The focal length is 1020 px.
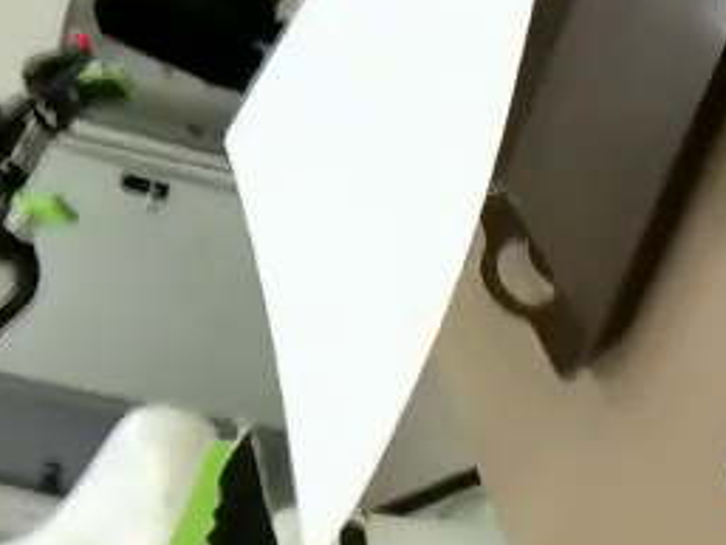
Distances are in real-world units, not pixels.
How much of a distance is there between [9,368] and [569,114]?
15.432ft

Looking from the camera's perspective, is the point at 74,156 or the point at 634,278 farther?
the point at 74,156

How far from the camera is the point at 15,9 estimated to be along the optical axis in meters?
4.188

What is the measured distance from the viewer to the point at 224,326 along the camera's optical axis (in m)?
4.955

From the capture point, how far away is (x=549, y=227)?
70.1 cm

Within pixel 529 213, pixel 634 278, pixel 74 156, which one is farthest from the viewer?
pixel 74 156

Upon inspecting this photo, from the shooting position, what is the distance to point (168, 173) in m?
4.599

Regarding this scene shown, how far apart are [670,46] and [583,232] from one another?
0.138m

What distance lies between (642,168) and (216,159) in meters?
4.116

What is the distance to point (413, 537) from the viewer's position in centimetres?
88.7

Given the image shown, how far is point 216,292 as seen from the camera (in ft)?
15.982

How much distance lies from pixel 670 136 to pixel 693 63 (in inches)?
1.76

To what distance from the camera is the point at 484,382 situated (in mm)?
778

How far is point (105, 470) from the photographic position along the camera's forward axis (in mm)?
885

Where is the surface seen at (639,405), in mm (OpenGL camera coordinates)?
(153, -76, -553)

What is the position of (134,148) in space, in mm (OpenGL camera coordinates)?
(-1049, 542, -4545)

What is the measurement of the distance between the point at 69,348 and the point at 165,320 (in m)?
0.519

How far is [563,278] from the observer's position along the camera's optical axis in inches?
26.27

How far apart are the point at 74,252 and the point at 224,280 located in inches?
28.75

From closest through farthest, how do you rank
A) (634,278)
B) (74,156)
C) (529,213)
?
(634,278) → (529,213) → (74,156)

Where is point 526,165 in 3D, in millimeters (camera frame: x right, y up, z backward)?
(124, 81, -766)

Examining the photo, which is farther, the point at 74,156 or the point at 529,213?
the point at 74,156

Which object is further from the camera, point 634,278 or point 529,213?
point 529,213
